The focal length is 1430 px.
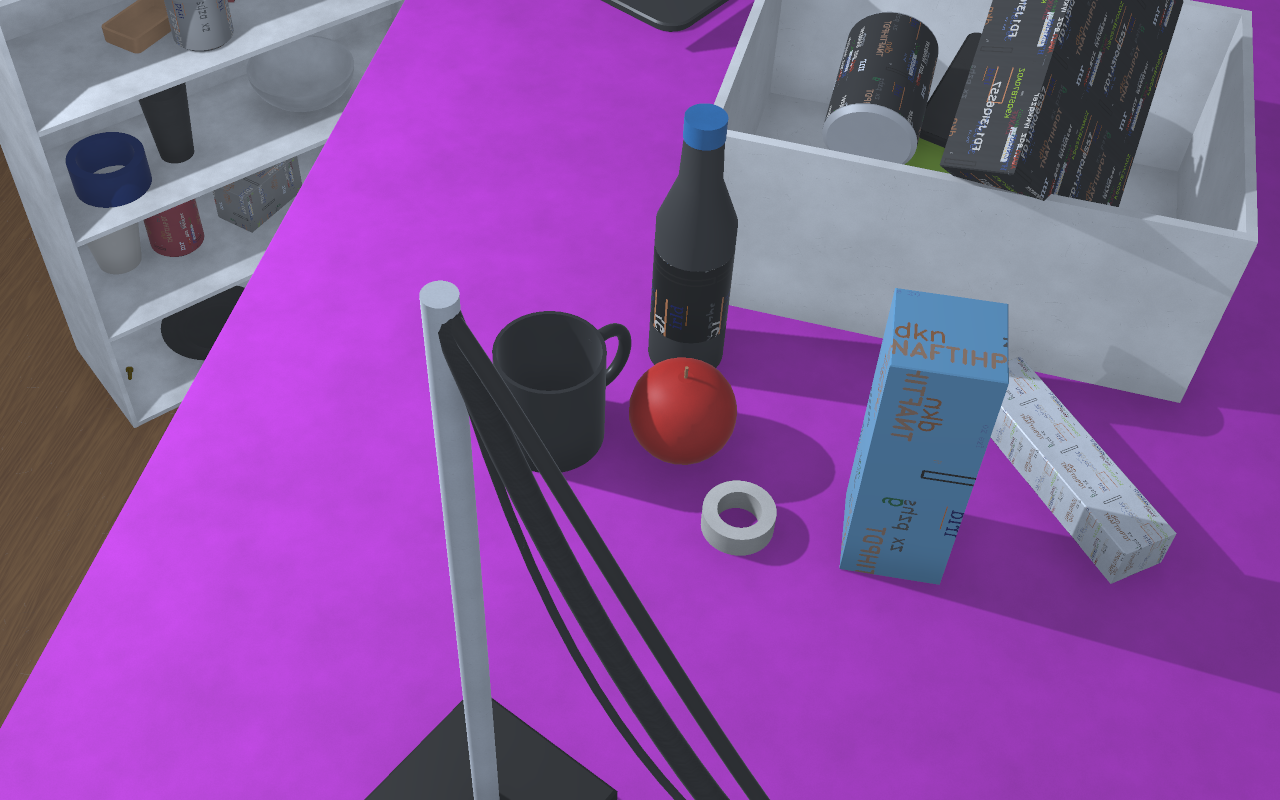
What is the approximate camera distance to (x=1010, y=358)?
1138 millimetres

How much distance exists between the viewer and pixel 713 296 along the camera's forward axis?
1060 millimetres

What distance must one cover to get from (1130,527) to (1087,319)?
17.7 cm

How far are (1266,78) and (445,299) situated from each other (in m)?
1.155

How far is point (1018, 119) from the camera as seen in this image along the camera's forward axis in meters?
0.986

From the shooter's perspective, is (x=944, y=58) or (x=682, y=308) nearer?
(x=682, y=308)

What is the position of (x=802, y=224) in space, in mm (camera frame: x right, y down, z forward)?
(125, -135, 1095)

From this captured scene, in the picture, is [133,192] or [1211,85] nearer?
[1211,85]

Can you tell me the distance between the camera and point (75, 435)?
212.6 centimetres

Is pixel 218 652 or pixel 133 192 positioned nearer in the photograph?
pixel 218 652

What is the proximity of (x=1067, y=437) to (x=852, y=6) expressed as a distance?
0.462m

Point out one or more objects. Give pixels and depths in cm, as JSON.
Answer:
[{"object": "bottle", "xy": [694, 247], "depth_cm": 101.8}, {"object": "mug", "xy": [561, 365], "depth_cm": 107.9}]

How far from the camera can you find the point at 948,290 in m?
1.104

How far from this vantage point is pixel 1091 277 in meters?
1.058

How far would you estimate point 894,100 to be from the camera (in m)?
1.080

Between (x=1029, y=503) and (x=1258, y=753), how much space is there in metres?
0.229

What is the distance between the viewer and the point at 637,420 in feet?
3.378

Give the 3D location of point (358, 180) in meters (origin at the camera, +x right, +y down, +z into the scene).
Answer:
(-0.250, -0.195, 1.264)
